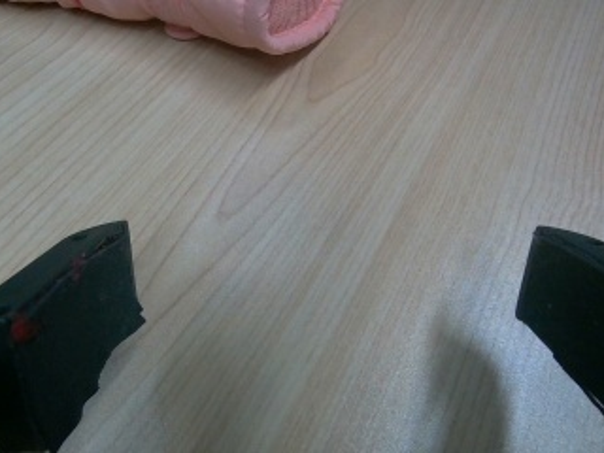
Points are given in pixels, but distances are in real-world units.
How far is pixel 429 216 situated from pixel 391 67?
0.07m

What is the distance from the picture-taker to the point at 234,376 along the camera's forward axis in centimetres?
10.3

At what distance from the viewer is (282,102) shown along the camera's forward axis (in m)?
0.16

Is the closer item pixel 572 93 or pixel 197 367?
pixel 197 367

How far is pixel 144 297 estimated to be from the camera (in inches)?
4.51

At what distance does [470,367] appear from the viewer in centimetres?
10.5

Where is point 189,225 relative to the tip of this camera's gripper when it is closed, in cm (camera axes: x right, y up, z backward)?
(-4.1, 0.8, -1.3)

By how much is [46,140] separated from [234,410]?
0.12m

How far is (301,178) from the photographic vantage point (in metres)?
0.14

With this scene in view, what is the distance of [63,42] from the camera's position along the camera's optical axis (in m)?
0.18

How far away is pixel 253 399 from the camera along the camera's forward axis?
0.330 feet

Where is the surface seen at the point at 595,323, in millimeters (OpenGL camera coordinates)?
(51, -17, -72)

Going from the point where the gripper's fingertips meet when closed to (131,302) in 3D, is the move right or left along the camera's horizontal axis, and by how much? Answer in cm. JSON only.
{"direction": "left", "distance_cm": 4.4}

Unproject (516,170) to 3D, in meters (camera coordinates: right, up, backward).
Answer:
(0.071, 0.019, -0.139)

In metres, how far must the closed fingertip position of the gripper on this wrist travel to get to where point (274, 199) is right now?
0.03

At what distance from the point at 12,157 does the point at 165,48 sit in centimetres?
7.6

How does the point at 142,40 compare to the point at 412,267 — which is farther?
the point at 142,40

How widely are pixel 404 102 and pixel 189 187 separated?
0.09 meters

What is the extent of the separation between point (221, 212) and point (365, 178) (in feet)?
0.16

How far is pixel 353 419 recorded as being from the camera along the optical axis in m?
0.10

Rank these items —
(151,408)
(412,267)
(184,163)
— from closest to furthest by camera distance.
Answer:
(151,408)
(412,267)
(184,163)

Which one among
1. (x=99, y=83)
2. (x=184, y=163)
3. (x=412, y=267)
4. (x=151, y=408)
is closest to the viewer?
(x=151, y=408)

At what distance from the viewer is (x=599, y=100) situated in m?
0.16

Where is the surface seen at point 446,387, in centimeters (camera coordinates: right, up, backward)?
(3.6, -4.0, -10.2)

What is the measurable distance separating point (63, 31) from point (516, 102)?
0.20m

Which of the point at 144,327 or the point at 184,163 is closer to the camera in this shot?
the point at 144,327

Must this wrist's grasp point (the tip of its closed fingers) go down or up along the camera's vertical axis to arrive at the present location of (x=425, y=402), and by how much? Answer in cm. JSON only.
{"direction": "down", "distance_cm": 3.5}
